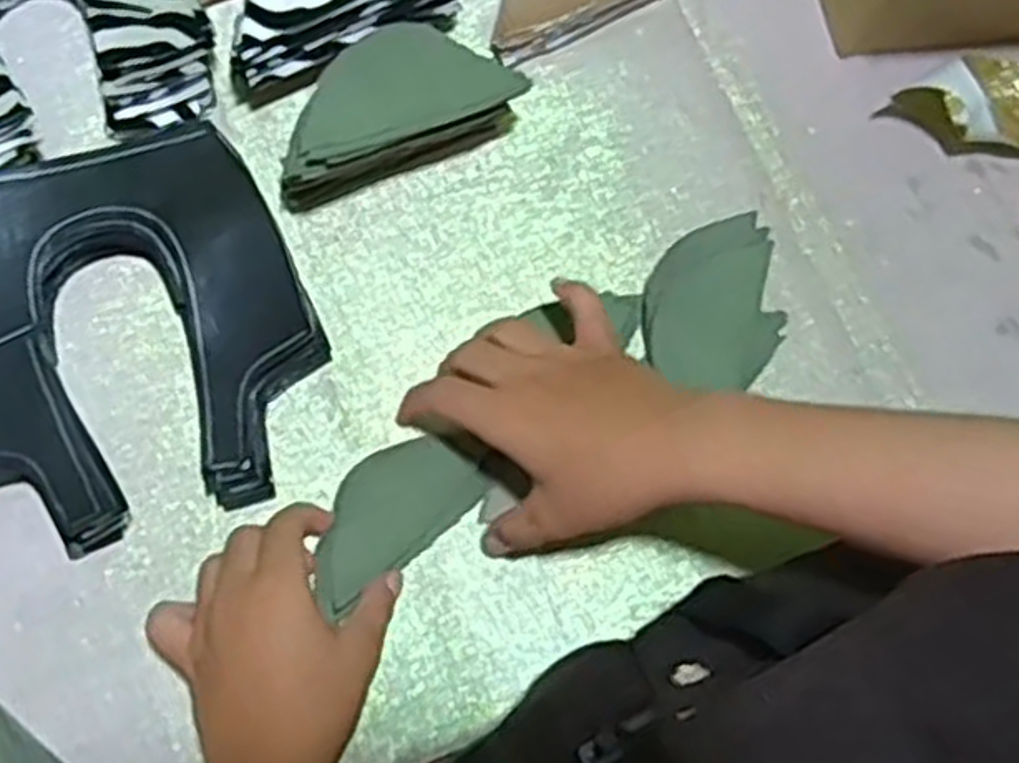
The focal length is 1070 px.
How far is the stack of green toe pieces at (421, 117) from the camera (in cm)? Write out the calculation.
Endpoints: (281, 177), (529, 79)
Physical size ~ 14.0 cm
Apparent size = sqrt((529 - 281)**2 + (177 - 79)**2) = 267 px
Distance = focal length * physical size / apparent size = 1070 * 14.0 / 267 = 56.1 cm
